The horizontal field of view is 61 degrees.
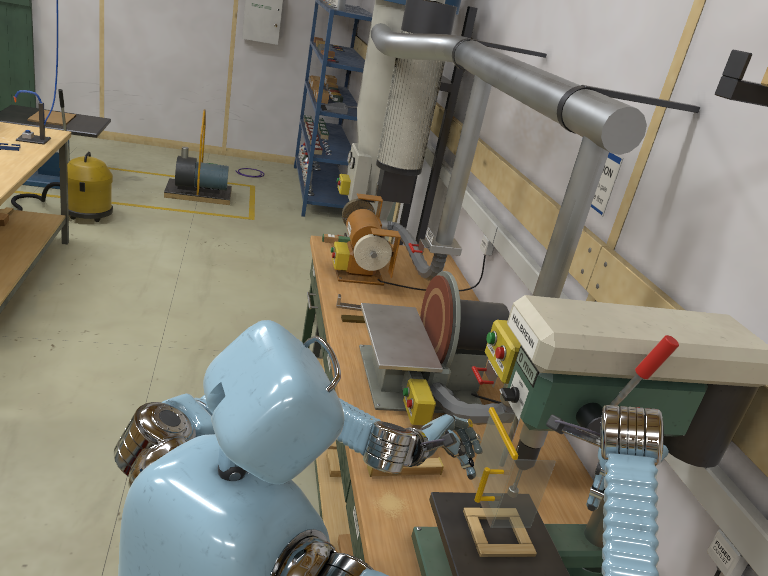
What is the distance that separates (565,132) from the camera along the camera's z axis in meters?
2.200

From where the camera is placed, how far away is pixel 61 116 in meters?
5.395

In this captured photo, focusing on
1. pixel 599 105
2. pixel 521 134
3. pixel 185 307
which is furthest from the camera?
pixel 185 307

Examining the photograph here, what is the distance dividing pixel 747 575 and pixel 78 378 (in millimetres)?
2952

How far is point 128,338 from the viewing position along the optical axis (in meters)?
3.602

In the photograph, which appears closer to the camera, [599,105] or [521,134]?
[599,105]

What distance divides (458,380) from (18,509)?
1.750m

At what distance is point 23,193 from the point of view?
513.6 centimetres

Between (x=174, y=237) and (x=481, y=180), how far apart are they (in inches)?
114.51

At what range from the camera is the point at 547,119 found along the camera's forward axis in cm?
233.9

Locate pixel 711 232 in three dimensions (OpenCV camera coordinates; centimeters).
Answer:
(75.2, -12.7, 148.4)

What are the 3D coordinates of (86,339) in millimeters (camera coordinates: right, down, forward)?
(-1619, 280, 3519)

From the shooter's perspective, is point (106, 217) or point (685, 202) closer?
point (685, 202)

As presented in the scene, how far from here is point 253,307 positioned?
164.61 inches

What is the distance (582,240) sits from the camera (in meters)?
1.972

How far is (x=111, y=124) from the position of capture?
6.770 m

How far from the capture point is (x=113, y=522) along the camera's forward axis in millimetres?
2476

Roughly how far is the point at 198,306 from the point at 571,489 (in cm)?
286.2

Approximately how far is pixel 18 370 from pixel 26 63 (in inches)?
172.98

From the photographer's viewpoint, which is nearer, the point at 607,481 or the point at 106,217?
the point at 607,481

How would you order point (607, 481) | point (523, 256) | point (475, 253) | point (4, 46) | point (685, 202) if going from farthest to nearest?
point (4, 46), point (475, 253), point (523, 256), point (685, 202), point (607, 481)

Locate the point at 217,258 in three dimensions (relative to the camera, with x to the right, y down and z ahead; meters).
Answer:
(-1.220, -0.216, 4.735)

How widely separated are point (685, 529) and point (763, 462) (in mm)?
317
